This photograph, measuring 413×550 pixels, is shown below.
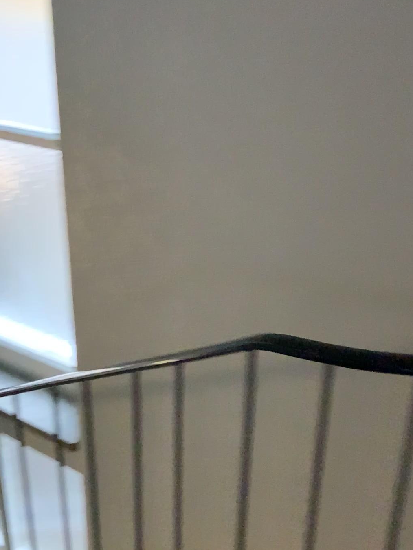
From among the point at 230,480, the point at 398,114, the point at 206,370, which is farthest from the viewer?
the point at 230,480

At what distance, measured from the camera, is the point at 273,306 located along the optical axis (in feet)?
5.09

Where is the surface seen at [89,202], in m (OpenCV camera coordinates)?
(-0.32, -0.20, 1.82)

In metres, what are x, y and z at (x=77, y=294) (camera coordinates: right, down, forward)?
(-0.38, 0.06, 1.95)

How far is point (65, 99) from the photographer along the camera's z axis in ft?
5.74

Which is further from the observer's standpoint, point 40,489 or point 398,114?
point 40,489

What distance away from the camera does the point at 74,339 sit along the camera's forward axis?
6.63ft

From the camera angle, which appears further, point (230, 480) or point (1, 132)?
point (1, 132)

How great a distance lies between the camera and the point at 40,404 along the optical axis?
249 cm

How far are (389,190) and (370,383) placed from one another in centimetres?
45

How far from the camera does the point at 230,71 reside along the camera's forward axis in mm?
1423

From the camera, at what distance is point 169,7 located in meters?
1.47

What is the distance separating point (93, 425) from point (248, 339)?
96 centimetres

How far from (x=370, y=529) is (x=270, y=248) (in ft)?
2.48

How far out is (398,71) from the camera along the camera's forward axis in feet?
3.98

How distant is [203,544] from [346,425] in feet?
2.48

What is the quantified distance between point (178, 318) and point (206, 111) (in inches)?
21.9

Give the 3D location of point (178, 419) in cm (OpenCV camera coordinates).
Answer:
(-8, 40, 181)

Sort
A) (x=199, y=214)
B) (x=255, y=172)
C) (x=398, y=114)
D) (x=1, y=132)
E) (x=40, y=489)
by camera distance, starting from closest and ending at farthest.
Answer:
(x=398, y=114) < (x=255, y=172) < (x=199, y=214) < (x=1, y=132) < (x=40, y=489)

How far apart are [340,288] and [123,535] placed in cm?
127

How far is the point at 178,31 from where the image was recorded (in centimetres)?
147

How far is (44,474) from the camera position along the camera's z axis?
2.97 metres
